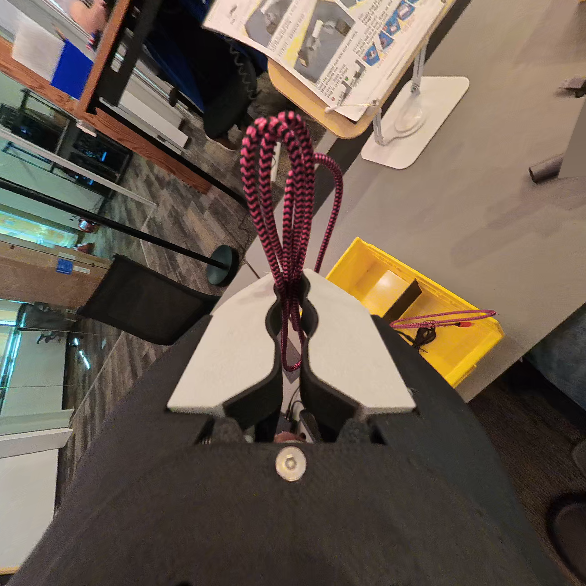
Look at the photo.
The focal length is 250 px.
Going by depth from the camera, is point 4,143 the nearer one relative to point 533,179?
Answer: no
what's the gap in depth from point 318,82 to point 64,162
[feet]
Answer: The difference in camera distance, point 64,162 minus point 318,82, is 8.3 feet.
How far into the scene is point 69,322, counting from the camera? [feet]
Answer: The depth of point 69,322 is 15.3 feet.
